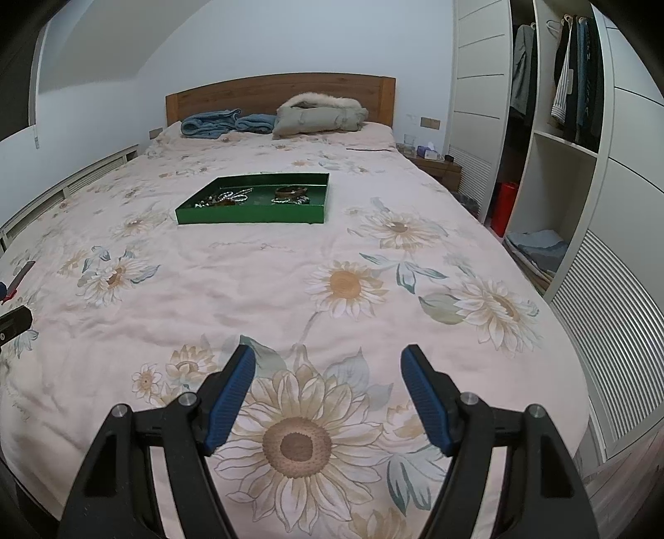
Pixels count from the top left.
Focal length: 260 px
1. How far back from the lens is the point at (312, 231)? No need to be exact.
407 mm
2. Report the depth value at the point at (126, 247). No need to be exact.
367 mm
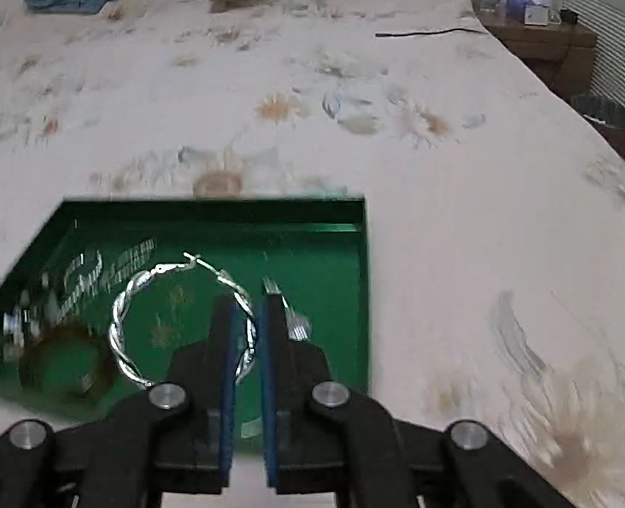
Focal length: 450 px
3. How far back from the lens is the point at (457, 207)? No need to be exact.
414 mm
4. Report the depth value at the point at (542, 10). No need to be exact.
1198 mm
